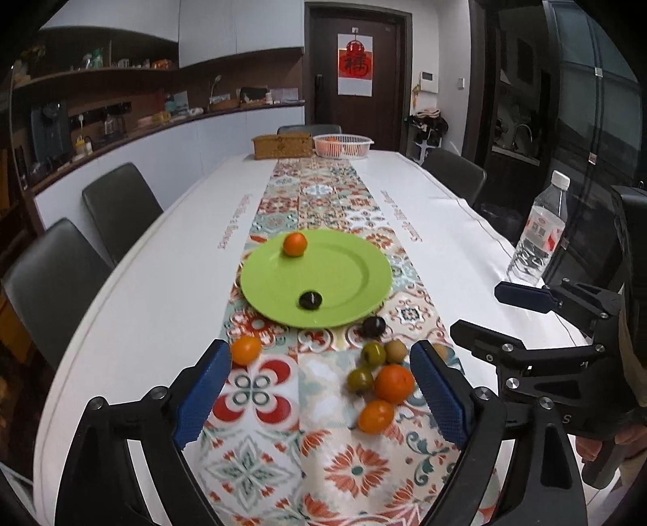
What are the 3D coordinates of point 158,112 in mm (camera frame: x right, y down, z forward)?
(-1472, -1477, 1536)

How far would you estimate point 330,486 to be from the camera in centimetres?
16.1

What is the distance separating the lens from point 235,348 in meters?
0.251

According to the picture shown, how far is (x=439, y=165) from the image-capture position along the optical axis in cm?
81.1

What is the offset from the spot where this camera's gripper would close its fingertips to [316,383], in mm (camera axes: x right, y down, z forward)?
(-4, 81, 117)

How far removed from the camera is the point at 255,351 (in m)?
0.258

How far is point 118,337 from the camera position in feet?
0.906

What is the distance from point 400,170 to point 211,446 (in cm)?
99.0

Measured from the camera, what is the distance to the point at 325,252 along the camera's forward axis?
423 millimetres

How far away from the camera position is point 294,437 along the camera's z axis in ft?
0.656

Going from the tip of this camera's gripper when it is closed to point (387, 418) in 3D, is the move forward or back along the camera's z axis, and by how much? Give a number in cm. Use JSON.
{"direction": "forward", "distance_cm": 6.4}

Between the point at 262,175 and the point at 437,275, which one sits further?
the point at 262,175

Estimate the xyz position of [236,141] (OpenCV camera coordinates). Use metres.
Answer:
(-0.689, -1.088, 1.744)

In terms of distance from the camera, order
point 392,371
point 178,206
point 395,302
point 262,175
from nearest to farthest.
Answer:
point 392,371
point 395,302
point 178,206
point 262,175

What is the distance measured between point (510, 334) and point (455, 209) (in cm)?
43.6

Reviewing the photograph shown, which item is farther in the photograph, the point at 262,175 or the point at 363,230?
the point at 262,175

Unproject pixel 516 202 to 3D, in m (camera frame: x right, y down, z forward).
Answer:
(1.959, -0.726, 1.830)

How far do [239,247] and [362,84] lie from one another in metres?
2.343

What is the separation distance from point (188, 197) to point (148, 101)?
174.6cm

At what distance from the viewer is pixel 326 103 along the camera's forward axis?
1981mm

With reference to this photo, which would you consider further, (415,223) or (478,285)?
(415,223)

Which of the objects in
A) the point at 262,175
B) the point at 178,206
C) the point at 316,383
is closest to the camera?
the point at 316,383

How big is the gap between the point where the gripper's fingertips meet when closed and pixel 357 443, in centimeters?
14.5

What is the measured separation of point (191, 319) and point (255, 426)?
181 millimetres

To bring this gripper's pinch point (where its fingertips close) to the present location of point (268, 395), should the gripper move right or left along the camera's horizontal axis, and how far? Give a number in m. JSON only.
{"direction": "left", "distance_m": 0.055}

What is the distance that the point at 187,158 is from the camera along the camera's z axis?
1500 mm

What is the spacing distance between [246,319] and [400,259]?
0.274m
